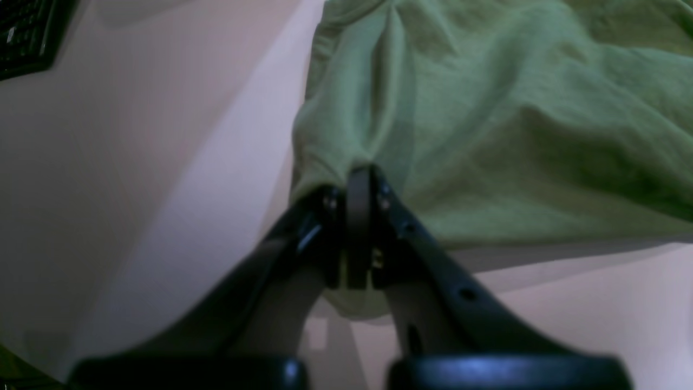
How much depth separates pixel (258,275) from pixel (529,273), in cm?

8.4

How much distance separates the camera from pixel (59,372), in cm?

22.3

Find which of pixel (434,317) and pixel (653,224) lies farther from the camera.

pixel (653,224)

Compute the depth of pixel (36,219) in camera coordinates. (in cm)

27.2

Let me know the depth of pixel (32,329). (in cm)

24.1

